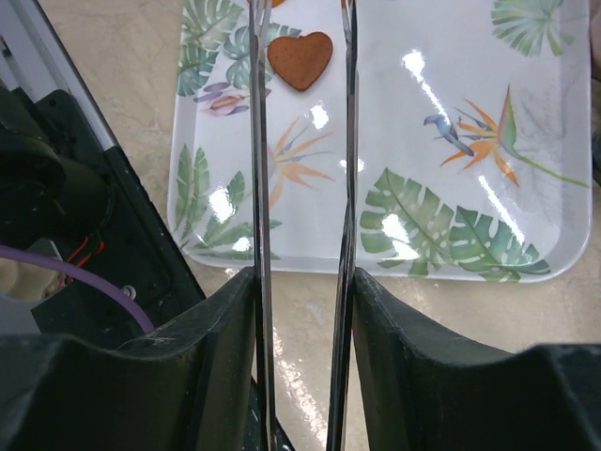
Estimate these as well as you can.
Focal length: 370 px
1. what depth is the surface at (231, 399) at
A: 9cm B: 6cm
A
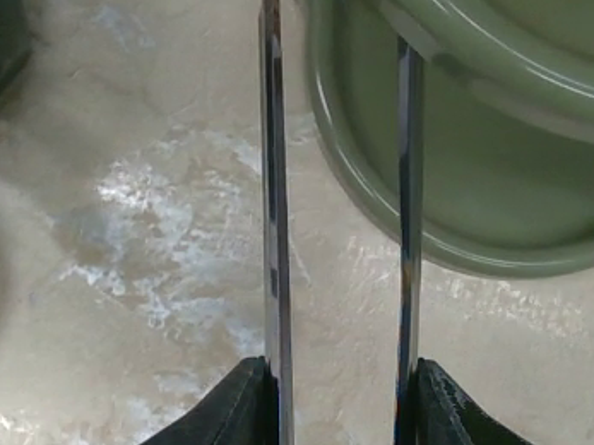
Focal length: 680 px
2. what depth is the surface at (308, 271) at
A: 53cm B: 107cm C: 13cm D: 26cm
D
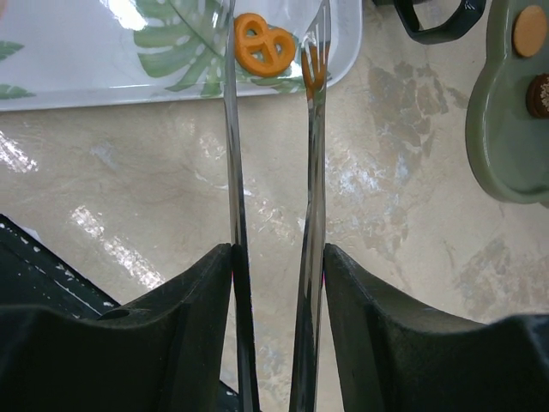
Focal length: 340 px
3. what depth is the surface at (86, 75) at
A: 20cm B: 44cm
A
